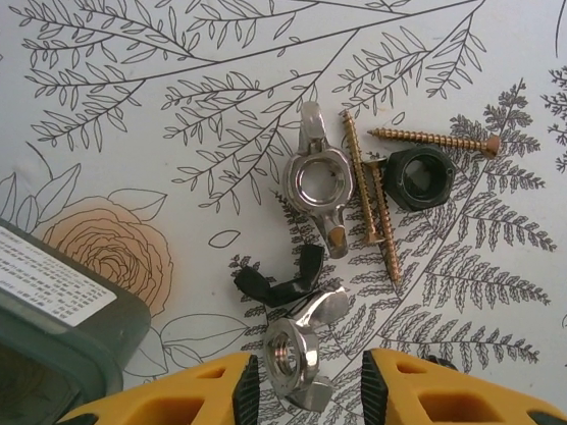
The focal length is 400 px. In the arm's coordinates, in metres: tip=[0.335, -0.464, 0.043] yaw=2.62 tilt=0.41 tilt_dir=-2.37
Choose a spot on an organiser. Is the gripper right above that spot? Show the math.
Organiser: at (42, 332)
Going straight down, the gripper lands at: (303, 345)
Offset right in the picture ≈ -0.050 m
Offset up in the picture ≈ 0.016 m
Picture right, in the arm's axes = (cos(yaw), sin(yaw)) = (cos(2.62), sin(2.62)) = (-0.867, 0.498)
Picture up, in the arm's axes = (-sin(yaw), cos(yaw)) = (-0.498, -0.867)
Move = offset right × picture right + offset up × picture up = -0.050 × (-0.867, 0.498) + 0.016 × (-0.498, -0.867) = (0.035, -0.039) m
Goal = tip + move = (0.335, -0.464) + (0.035, -0.039) = (0.370, -0.503) m
Distance to move = √(0.035² + (-0.039)²) = 0.052 m
Lined up (within 0.02 m)? 0.052 ≥ 0.02, so no
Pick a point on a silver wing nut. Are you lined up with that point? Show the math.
Silver wing nut: at (295, 356)
Going straight down, the gripper lands at: (303, 345)
Offset right in the picture ≈ -0.002 m
Offset up in the picture ≈ -0.007 m
Picture right, in the arm's axes = (cos(yaw), sin(yaw)) = (cos(2.62), sin(2.62)) = (-0.867, 0.498)
Picture up, in the arm's axes = (-sin(yaw), cos(yaw)) = (-0.498, -0.867)
Move = offset right × picture right + offset up × picture up = -0.002 × (-0.867, 0.498) + (-0.007) × (-0.498, -0.867) = (0.005, 0.005) m
Goal = tip + move = (0.335, -0.464) + (0.005, 0.005) = (0.340, -0.459) m
Distance to move = √(0.005² + 0.005²) = 0.007 m
Lined up (within 0.02 m)? 0.007 < 0.02, so yes
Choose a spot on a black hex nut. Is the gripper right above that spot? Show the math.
Black hex nut: at (418, 175)
Going straight down, the gripper lands at: (303, 345)
Offset right in the picture ≈ 0.037 m
Offset up in the picture ≈ 0.046 m
Picture right, in the arm's axes = (cos(yaw), sin(yaw)) = (cos(2.62), sin(2.62)) = (-0.867, 0.498)
Picture up, in the arm's axes = (-sin(yaw), cos(yaw)) = (-0.498, -0.867)
Move = offset right × picture right + offset up × picture up = 0.037 × (-0.867, 0.498) + 0.046 × (-0.498, -0.867) = (-0.055, -0.021) m
Goal = tip + move = (0.335, -0.464) + (-0.055, -0.021) = (0.280, -0.485) m
Distance to move = √((-0.055)² + (-0.021)²) = 0.059 m
Lined up (within 0.02 m)? 0.059 ≥ 0.02, so no
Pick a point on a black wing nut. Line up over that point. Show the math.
Black wing nut: at (279, 294)
Going straight down, the gripper lands at: (303, 345)
Offset right in the picture ≈ -0.006 m
Offset up in the picture ≈ 0.013 m
Picture right, in the arm's axes = (cos(yaw), sin(yaw)) = (cos(2.62), sin(2.62)) = (-0.867, 0.498)
Picture up, in the arm's axes = (-sin(yaw), cos(yaw)) = (-0.498, -0.867)
Move = offset right × picture right + offset up × picture up = -0.006 × (-0.867, 0.498) + 0.013 × (-0.498, -0.867) = (-0.001, -0.014) m
Goal = tip + move = (0.335, -0.464) + (-0.001, -0.014) = (0.334, -0.478) m
Distance to move = √((-0.001)² + (-0.014)²) = 0.014 m
Lined up to begin with (within 0.02 m)? 0.014 < 0.02, so yes
